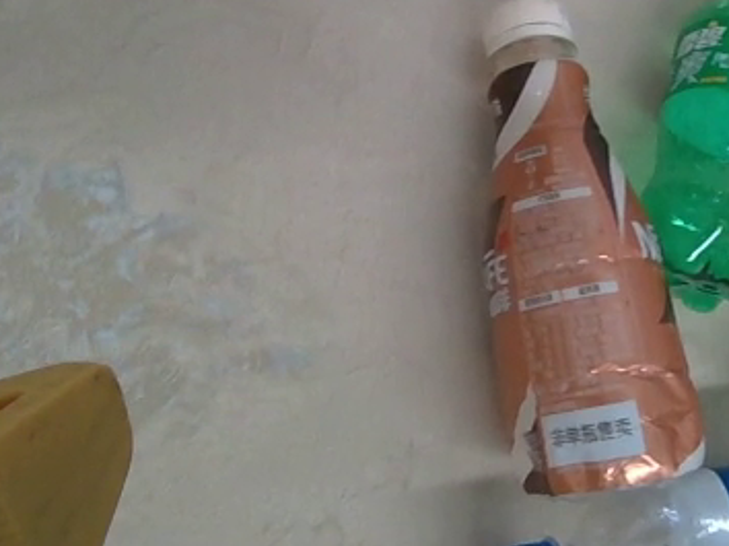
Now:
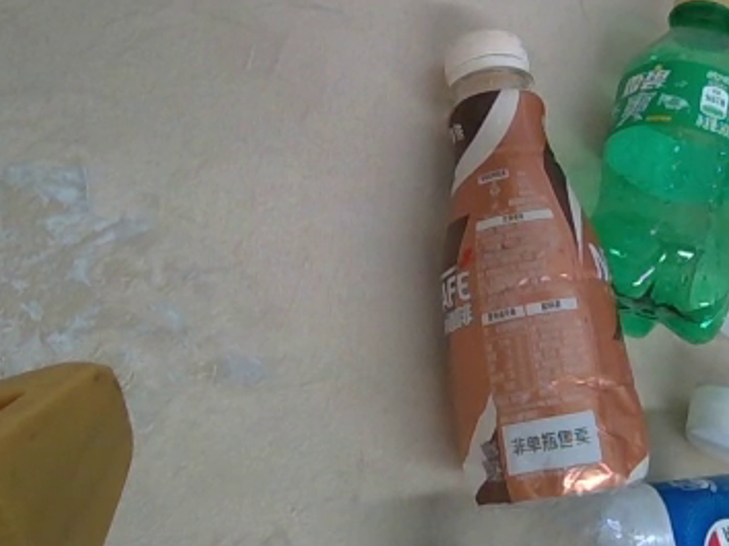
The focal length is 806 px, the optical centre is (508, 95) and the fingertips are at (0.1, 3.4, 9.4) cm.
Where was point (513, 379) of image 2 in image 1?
[552, 367]
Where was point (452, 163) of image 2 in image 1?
[492, 140]
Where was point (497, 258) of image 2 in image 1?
[533, 241]
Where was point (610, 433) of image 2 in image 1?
[655, 424]
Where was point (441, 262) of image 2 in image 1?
[483, 243]
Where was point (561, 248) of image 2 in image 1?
[600, 228]
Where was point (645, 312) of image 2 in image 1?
[706, 287]
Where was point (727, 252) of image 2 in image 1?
out of view
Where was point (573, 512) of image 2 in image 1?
[627, 501]
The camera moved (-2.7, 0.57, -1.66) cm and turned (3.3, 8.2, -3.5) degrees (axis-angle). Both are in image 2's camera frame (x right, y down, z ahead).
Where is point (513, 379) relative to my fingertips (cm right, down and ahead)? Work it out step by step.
Match in image 1: (552, 367)
Lens distortion: small
With the camera's turn undone = (552, 367) rotated by (-3.3, -8.2, 3.5) degrees = (418, 420)
Disparity in x = 418 − 513 = -95 px
Pixels from centre = 418 − 508 = -90 px
Depth = (focal length × move right − pixels from centre × move ahead) / disparity = (806 × (-2.7) − (-90) × (-1.66)) / (-95) = (-2176.2 − 149.4) / (-95) = -2325.6 / (-95) = 24.5 cm
Right of the camera = (x − centre x) × depth / focal length = (513 − 508) × 24.5 / 806 = 0.2 cm
Down from the camera = (y − centre y) × depth / focal length = (379 − 95) × 24.5 / 806 = 8.6 cm
From the fingertips = (right, down, depth) − fingertips = (0.2, 8.6, 24.5) − (0.1, 3.4, 9.4) = (0.1, 5.2, 15.1) cm
Between the fingers? no
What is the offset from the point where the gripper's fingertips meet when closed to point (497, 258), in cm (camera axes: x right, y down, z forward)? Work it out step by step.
Match in image 1: (533, 241)
Lens distortion: small
With the camera's turn undone = (533, 241) rotated by (-3.3, -8.2, 3.5) degrees = (406, 288)
Disparity in x = 406 − 497 = -91 px
Pixels from centre = 406 − 508 = -102 px
Depth = (focal length × move right − pixels from centre × move ahead) / disparity = (806 × (-2.7) − (-102) × (-1.66)) / (-91) = (-2176.2 − 169.32) / (-91) = -2345.52 / (-91) = 25.8 cm
Right of the camera = (x − centre x) × depth / focal length = (497 − 508) × 25.8 / 806 = -0.4 cm
Down from the camera = (y − centre y) × depth / focal length = (258 − 95) × 25.8 / 806 = 5.2 cm
From the fingertips = (right, down, depth) − fingertips = (-0.4, 5.2, 25.8) − (0.1, 3.4, 9.4) = (-0.5, 1.8, 16.4) cm
Between the fingers? no
